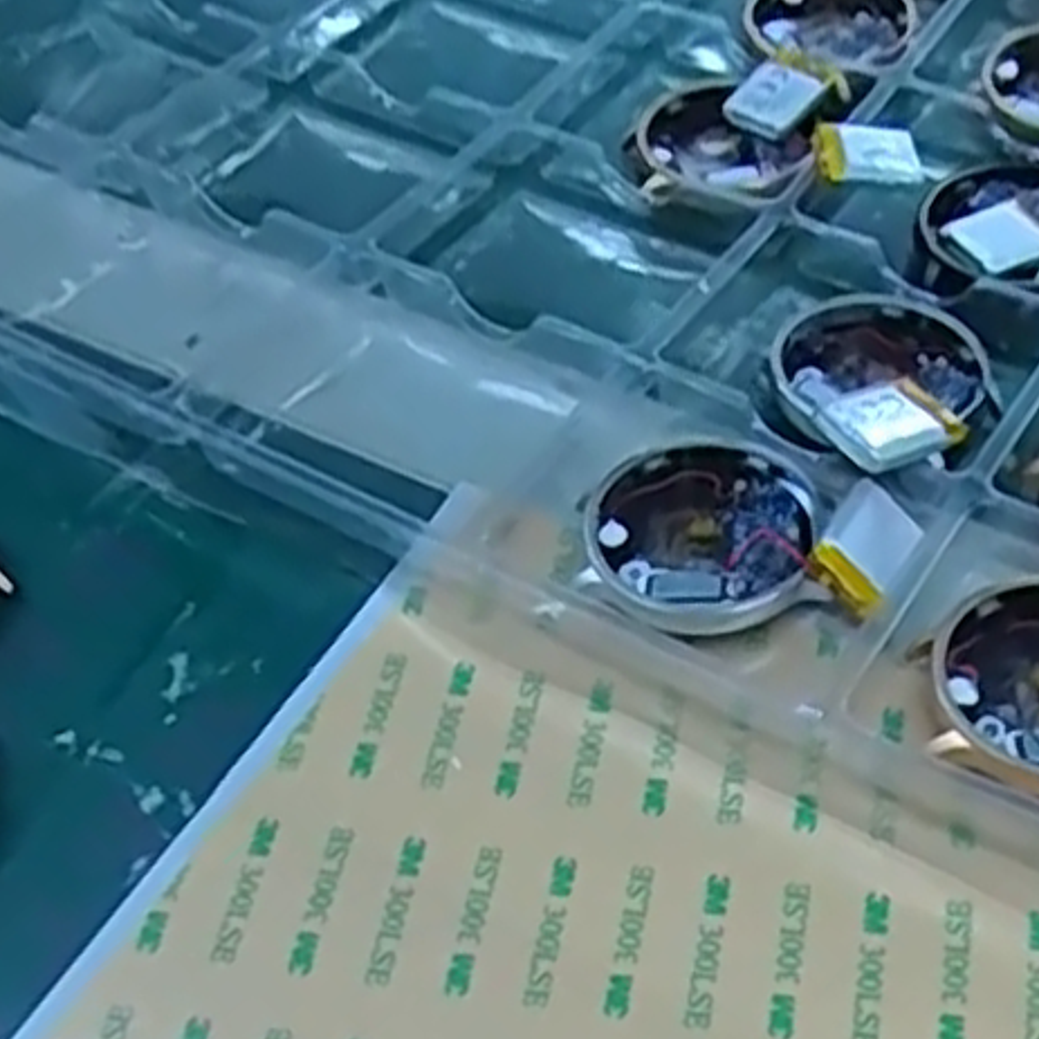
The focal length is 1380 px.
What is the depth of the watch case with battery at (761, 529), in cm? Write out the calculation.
Endpoints: (583, 537), (922, 537)
Actual size: about 6.3 cm
Size in pixels = 922 - 583 = 339 px
Depth = focal length * actual size / size in pixels = 1380 * 6.3 / 339 = 25.6 cm
